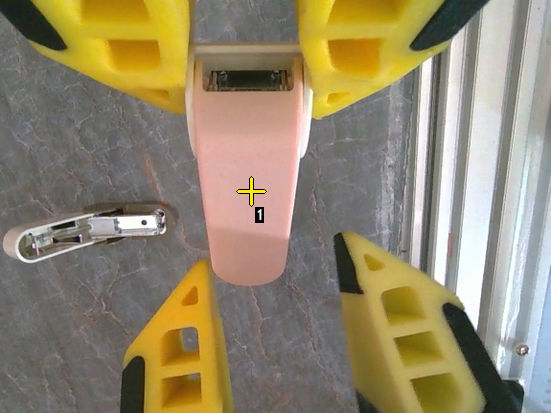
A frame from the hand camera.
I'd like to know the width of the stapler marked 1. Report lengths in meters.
0.022 m
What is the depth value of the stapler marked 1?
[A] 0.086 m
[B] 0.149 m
[A] 0.086 m
